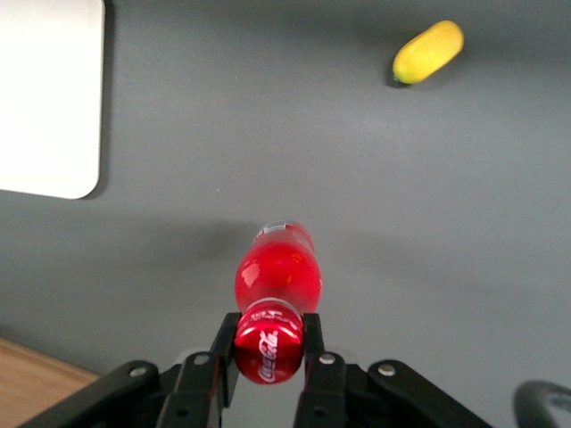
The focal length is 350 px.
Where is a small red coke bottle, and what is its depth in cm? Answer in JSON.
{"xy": [278, 276], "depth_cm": 17.8}
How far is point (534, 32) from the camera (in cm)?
42.7
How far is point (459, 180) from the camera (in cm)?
46.1
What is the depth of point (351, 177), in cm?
45.7
